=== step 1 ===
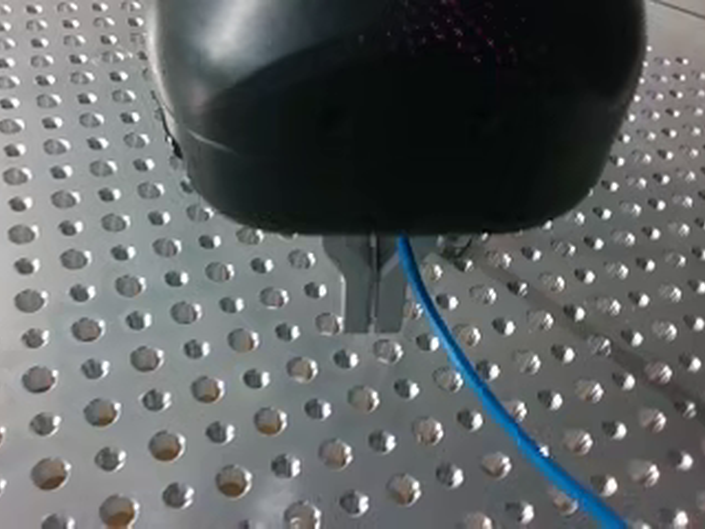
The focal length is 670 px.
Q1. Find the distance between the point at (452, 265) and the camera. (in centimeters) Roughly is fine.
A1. 24

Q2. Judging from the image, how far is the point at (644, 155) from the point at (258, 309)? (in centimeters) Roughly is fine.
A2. 20

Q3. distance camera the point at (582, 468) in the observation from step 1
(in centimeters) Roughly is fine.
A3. 19

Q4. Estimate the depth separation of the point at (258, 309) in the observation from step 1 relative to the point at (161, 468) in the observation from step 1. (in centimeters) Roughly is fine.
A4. 4

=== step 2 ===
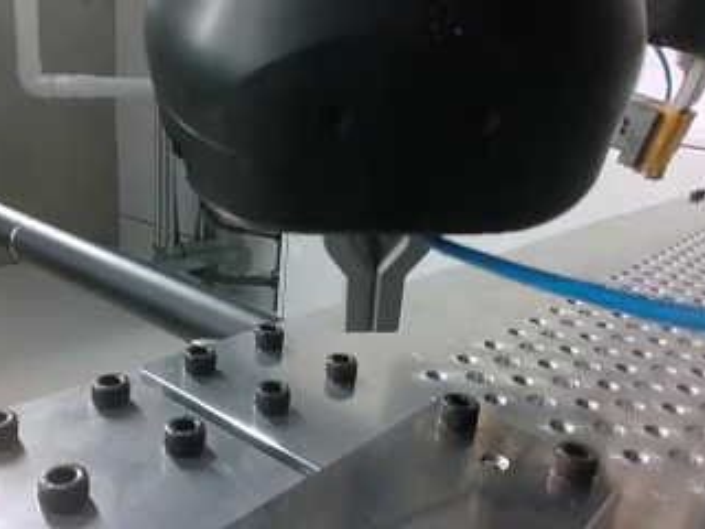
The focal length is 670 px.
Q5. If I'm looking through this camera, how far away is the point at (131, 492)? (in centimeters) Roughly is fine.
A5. 14

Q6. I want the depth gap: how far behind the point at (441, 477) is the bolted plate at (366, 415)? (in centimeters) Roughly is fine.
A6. 3

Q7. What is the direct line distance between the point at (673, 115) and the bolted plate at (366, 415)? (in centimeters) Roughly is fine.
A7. 19

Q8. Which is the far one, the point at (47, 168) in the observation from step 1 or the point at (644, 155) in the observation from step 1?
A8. point at (644, 155) in the observation from step 1

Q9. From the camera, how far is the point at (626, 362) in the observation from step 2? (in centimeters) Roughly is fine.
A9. 24

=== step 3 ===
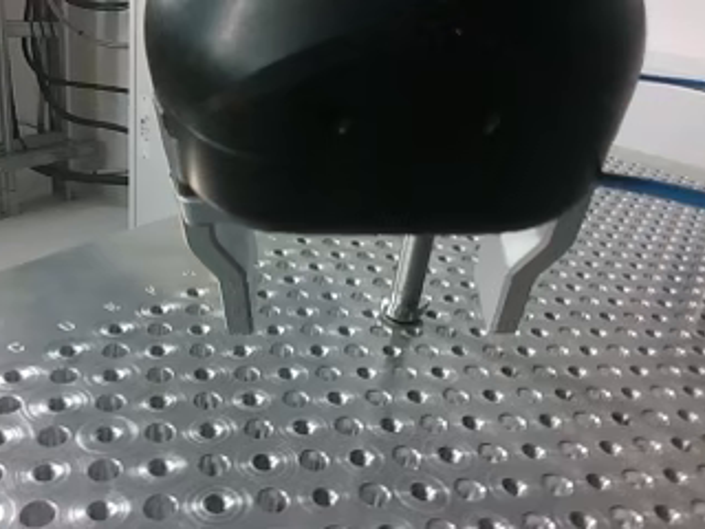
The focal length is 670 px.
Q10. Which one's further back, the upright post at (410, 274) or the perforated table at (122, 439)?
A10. upright post

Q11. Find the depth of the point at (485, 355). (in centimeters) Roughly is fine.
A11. 26

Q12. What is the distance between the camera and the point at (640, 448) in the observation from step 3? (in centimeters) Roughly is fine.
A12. 22

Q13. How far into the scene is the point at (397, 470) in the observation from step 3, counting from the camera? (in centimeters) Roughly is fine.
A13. 19

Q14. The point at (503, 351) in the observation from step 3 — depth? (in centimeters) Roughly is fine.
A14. 27

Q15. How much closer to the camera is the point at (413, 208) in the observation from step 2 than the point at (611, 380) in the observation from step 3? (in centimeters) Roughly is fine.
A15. 17

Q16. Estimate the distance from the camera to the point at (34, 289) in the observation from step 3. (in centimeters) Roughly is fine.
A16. 25

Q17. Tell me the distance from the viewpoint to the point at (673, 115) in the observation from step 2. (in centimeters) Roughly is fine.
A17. 28

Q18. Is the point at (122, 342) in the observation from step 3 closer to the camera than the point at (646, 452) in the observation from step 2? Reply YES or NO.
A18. NO

